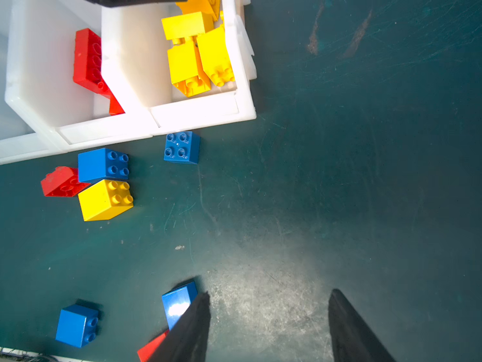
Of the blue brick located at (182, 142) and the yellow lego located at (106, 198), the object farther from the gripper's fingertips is the yellow lego.
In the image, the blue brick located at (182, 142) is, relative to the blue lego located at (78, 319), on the right.
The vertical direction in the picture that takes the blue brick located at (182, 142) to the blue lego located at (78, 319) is down.
